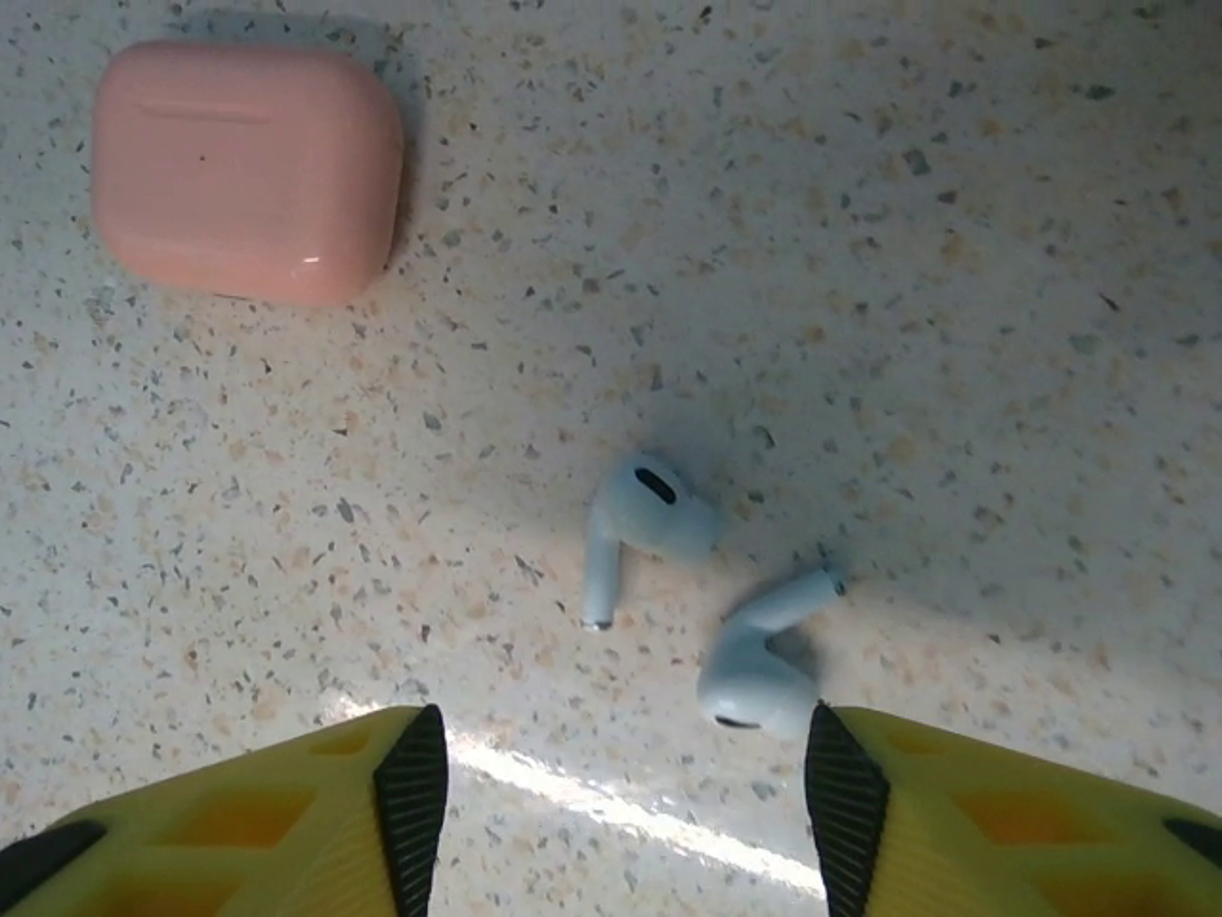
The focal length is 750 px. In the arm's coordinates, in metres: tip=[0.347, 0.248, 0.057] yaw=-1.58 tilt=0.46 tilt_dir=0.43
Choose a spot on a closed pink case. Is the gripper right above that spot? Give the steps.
Closed pink case: at (249, 169)
Spot straight below the gripper: (676, 641)
Gap right in the picture ≈ -0.071 m
Gap up in the picture ≈ 0.085 m
Picture right, in the arm's axes = (cos(yaw), sin(yaw)) = (cos(-1.58), sin(-1.58)) = (-0.009, -1.000)
Picture up, in the arm's axes = (-sin(yaw), cos(yaw)) = (1.000, -0.009)
Move = gap right · picture right + gap up · picture up = -0.071 · (-0.009, -1.000) + 0.085 · (1.000, -0.009) = (0.086, 0.070) m
Goal = tip + move = (0.347, 0.248) + (0.086, 0.070) = (0.433, 0.318) m
Length of the move = √(0.086² + 0.070²) = 0.111 m
Lined up (within 0.02 m)? 0.111 ≥ 0.02, so no
